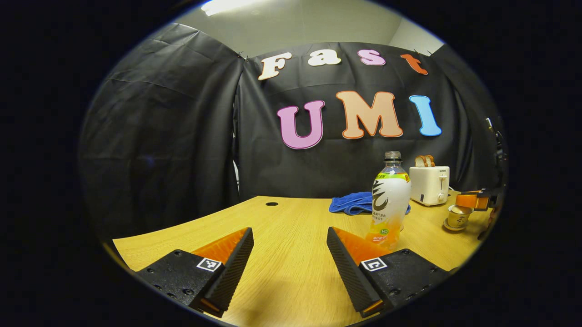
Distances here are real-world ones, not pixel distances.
The Euclidean distance from the spot at pixel (x=398, y=198) to the spot at pixel (x=237, y=106) measures 37.9 inches.
The spot at pixel (x=320, y=255) appears at a camera distance of 8.6 inches.
The Euclidean distance from the spot at pixel (x=316, y=189) to the spot at pixel (x=200, y=107) measures 32.5 inches.
The depth of the spot at pixel (x=398, y=198) is 6.0 inches.
The camera is separated from the spot at pixel (x=200, y=107) by 24.1 inches.
